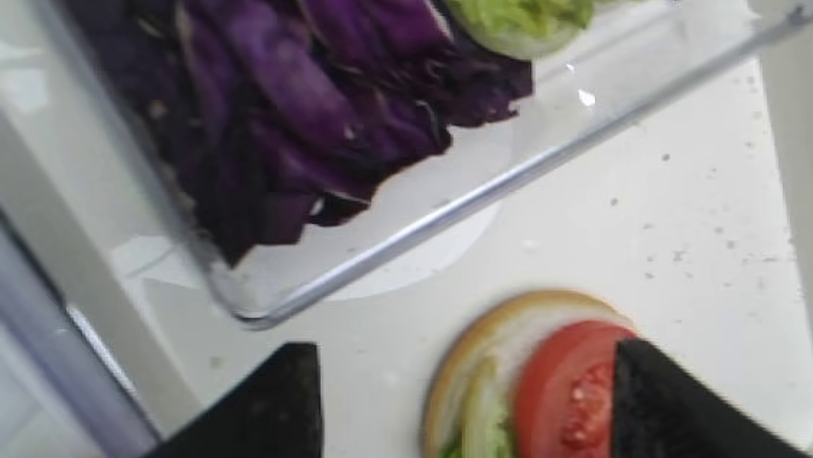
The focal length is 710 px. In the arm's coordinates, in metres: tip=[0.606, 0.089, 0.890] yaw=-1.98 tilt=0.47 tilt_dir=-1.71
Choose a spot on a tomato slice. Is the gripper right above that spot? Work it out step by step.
Tomato slice: pixel (563, 399)
Where the gripper would land: (313, 245)
Offset right in the image ~ 0.069 m
Offset up in the image ~ -0.052 m
Image right, in the arm's axes = (cos(yaw), sin(yaw)) = (cos(-1.98), sin(-1.98)) = (-0.398, -0.917)
Image up, in the arm's axes = (-sin(yaw), cos(yaw)) = (0.917, -0.398)
Move = offset right * image right + offset up * image up = 0.069 * (-0.398, -0.917) + (-0.052) * (0.917, -0.398) = (-0.075, -0.043) m
Target = tip + move = (0.606, 0.089) + (-0.075, -0.043) = (0.531, 0.046) m
Distance to move = sqrt((-0.075)**2 + (-0.043)**2) = 0.086 m
Lined up (within 0.02 m)? 0.086 >= 0.02, so no
